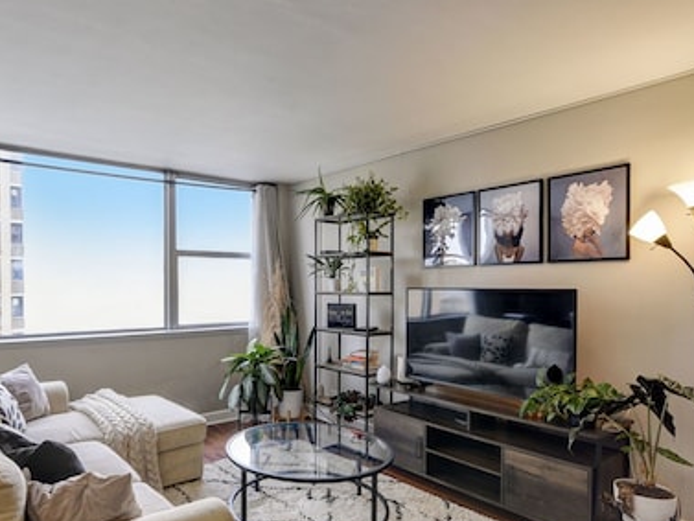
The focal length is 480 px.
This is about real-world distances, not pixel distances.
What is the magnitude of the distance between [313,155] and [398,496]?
2610mm

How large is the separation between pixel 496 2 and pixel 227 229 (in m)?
3.32

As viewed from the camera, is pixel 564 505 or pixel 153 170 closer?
pixel 564 505

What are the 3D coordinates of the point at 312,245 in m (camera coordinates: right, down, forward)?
(-0.39, -0.13, 4.77)

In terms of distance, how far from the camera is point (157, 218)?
13.8 ft

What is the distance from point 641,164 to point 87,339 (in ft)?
12.7

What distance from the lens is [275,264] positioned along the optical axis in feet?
15.8

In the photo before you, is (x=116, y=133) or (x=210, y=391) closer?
(x=116, y=133)

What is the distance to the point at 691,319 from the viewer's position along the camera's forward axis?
275cm

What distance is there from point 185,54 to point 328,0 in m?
0.73

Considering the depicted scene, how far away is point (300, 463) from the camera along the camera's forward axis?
8.26 feet

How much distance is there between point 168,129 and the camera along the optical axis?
125 inches

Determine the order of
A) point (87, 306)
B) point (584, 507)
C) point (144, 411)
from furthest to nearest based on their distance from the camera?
point (87, 306) → point (144, 411) → point (584, 507)

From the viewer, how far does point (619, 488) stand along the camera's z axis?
2.35 metres

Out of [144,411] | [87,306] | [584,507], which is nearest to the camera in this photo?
[584,507]

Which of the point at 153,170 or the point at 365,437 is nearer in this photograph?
the point at 365,437

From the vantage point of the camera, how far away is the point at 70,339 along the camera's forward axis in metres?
3.48

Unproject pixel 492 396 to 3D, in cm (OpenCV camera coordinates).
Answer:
(89, 88, 322)

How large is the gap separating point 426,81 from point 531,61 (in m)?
0.48

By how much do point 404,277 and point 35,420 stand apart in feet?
9.30

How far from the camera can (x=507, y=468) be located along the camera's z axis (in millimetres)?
2752

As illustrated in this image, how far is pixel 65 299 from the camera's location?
3611 millimetres

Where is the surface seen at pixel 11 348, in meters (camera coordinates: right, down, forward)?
(-2.53, 0.66, 3.19)
